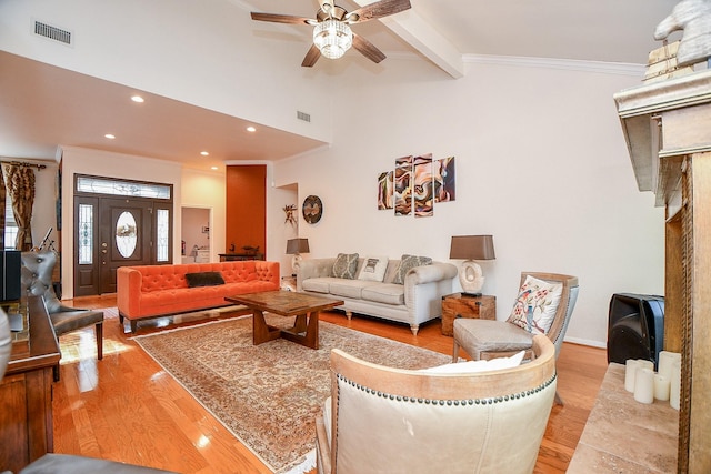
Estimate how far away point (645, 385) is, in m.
1.298
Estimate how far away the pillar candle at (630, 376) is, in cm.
141.5
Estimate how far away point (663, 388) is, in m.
1.308
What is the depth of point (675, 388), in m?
1.251
